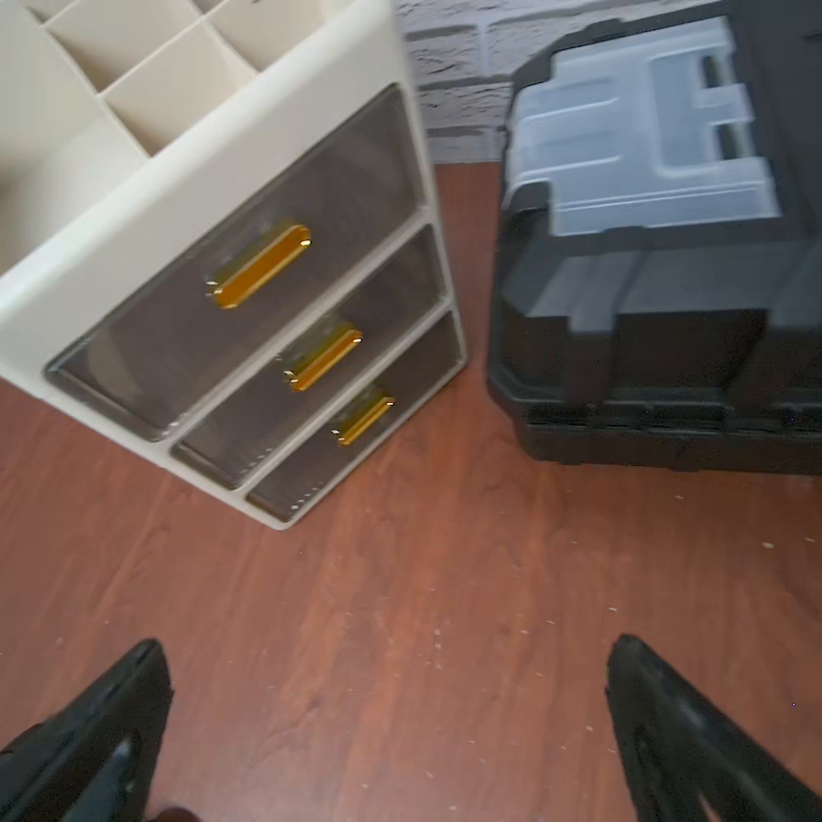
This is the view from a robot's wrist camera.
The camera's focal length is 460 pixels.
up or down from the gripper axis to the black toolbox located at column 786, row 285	up
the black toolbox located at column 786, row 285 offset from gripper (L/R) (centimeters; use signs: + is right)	14
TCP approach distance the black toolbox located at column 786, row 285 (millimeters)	105
